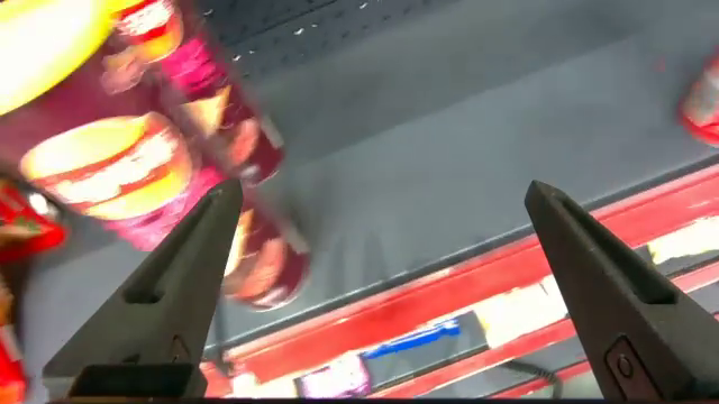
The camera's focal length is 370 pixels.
Is the distance from the camera to point (375,27) smaller than the distance from the camera to point (357,253)?
no

Find the distance between point (593,138) and point (280,238). No need to be exact.
25 cm

Of the two, point (593,138) and point (280,238), which is closest to the camera?
point (280,238)

Could you estimate how far point (666,33) is from the camera? No need to be exact.
32 cm

How much distance separates the camera from point (142,81)? No need to be exact.
14 cm

i need the depth for point (410,268)
No need to be exact.
26 cm

